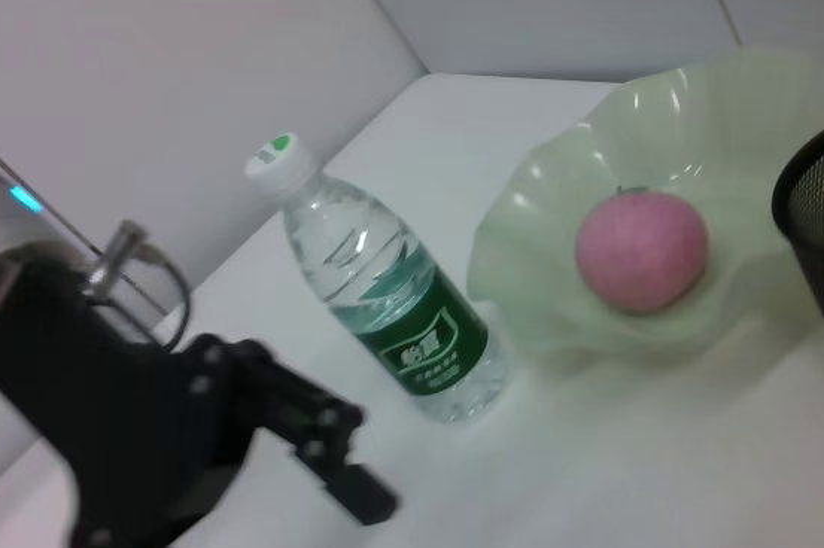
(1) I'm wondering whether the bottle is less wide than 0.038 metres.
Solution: No.
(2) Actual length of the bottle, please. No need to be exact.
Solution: 0.18 metres.
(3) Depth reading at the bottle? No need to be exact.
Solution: 0.45 metres.
